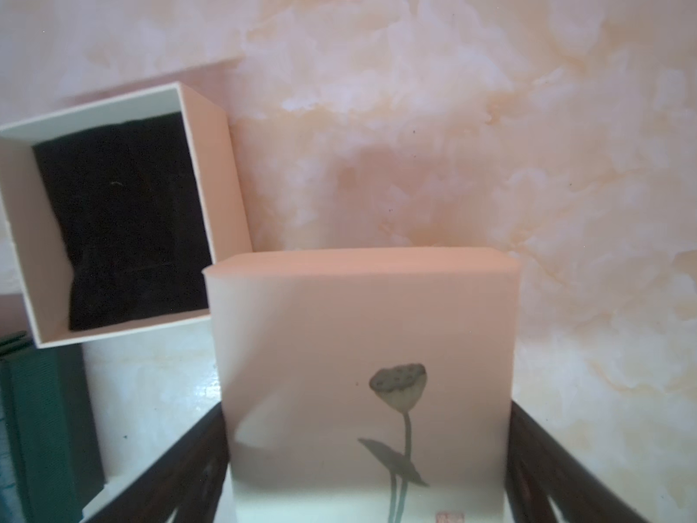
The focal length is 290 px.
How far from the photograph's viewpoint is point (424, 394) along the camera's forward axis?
0.077 m

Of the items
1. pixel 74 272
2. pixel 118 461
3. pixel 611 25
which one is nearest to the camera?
pixel 611 25

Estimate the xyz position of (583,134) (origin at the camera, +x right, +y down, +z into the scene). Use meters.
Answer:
(0.105, -0.053, 0.124)

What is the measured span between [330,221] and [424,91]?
7.0cm

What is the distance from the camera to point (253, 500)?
0.270 ft

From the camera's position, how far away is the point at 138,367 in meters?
0.160

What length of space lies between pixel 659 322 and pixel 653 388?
0.030 m

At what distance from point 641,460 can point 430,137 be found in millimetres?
176

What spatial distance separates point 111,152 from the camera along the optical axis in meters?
0.138

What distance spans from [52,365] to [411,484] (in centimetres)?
16.9

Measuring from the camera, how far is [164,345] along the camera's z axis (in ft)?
0.515

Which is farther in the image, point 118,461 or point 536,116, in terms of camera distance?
point 118,461

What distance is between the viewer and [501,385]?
0.076m

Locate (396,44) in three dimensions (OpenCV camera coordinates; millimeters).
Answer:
(22, -92, 129)

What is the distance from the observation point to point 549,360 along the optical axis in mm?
136

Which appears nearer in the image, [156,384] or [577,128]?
[577,128]

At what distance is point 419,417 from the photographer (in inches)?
3.06
